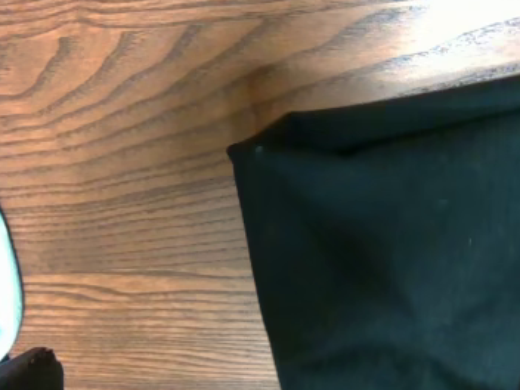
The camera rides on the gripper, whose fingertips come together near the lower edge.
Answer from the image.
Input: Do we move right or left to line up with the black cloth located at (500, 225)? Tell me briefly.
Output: Right!
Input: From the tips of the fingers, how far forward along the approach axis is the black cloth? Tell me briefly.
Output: The black cloth: 12.7 centimetres.
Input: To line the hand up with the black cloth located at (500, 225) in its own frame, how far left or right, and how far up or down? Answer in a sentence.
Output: It's 9.7 centimetres to the right and 3.4 centimetres down in the gripper's frame.
